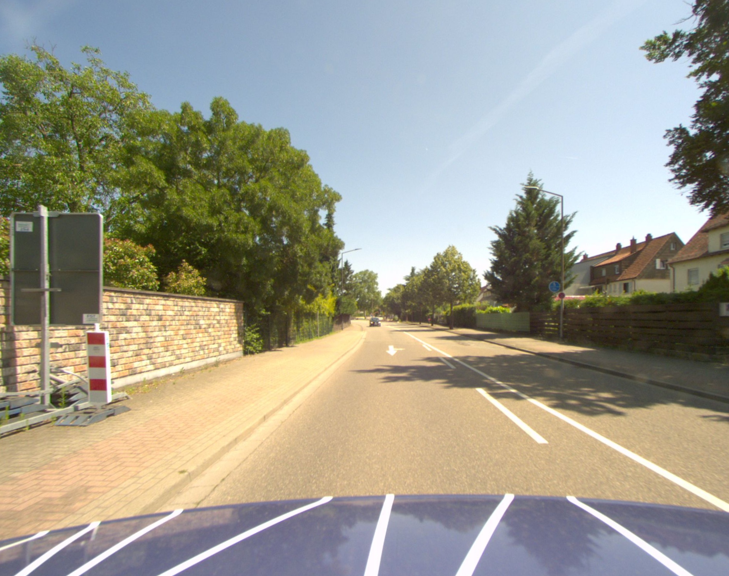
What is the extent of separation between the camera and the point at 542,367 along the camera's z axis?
35.3 ft

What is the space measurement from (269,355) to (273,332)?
7.57ft

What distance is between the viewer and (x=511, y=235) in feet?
80.2

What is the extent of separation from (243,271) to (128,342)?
535 cm

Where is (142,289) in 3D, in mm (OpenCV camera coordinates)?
(-5244, 86, 8880)

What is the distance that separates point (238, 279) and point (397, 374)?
7.85 meters

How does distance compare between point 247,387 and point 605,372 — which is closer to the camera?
point 247,387

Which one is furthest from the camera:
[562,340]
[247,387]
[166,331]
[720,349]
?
[562,340]

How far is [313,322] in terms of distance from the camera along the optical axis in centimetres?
2406

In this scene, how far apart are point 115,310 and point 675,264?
44155 millimetres

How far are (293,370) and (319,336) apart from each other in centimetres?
1337

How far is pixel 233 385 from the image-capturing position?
8279mm

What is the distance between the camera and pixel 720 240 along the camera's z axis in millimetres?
28508

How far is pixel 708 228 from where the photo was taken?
29.6 meters

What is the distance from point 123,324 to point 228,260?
4.98 metres

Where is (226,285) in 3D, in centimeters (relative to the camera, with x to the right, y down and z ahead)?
(-535, -6, 1438)

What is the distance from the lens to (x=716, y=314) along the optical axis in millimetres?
9881

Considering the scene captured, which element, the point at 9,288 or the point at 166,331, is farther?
the point at 166,331

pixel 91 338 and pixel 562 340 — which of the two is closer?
pixel 91 338

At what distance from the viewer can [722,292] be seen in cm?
1039

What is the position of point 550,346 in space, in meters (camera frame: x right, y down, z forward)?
(9.39, 2.95, 16.85)

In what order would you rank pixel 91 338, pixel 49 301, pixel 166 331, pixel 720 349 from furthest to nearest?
pixel 720 349
pixel 166 331
pixel 91 338
pixel 49 301

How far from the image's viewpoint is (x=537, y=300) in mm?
23878
